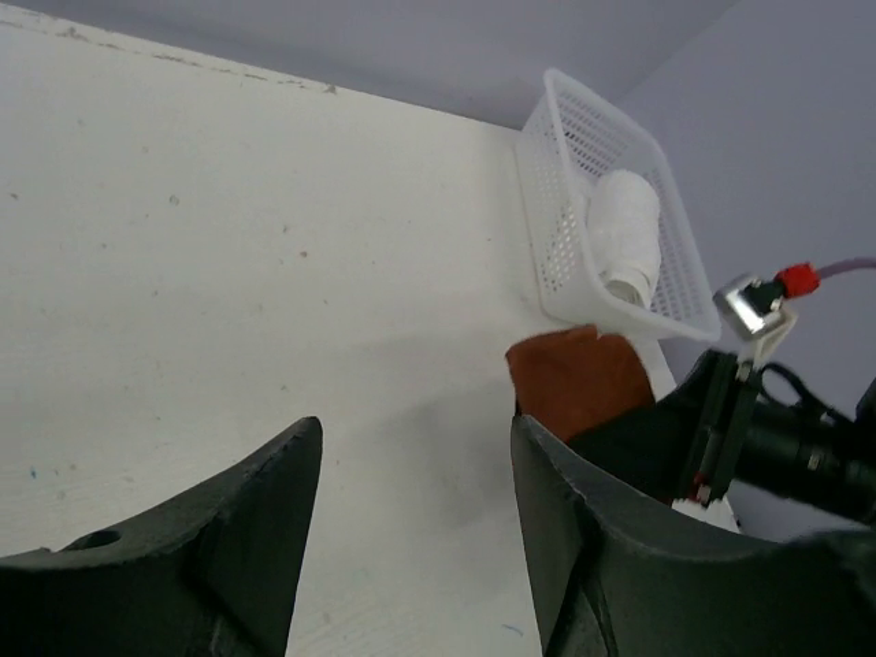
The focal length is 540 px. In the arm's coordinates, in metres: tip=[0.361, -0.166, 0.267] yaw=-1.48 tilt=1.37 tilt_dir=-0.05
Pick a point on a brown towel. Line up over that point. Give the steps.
Brown towel: at (579, 377)
Where the gripper would land: (199, 528)
Gap right in the picture: about 0.194 m
Gap up in the picture: about 0.096 m
Picture right, in the arm's axes = (cos(yaw), sin(yaw)) = (cos(-1.48), sin(-1.48)) = (0.091, -0.996)
Picture up, in the arm's axes = (-sin(yaw), cos(yaw)) = (0.996, 0.091)
Move = gap right * picture right + gap up * picture up = 0.194 * (0.091, -0.996) + 0.096 * (0.996, 0.091) = (0.113, -0.184) m
New position = tip + move = (0.361, -0.166) + (0.113, -0.184) = (0.474, -0.350) m
Distance to move = sqrt(0.113^2 + (-0.184)^2) = 0.216 m
Lined up before moving (within 0.02 m)? 0.216 >= 0.02, so no
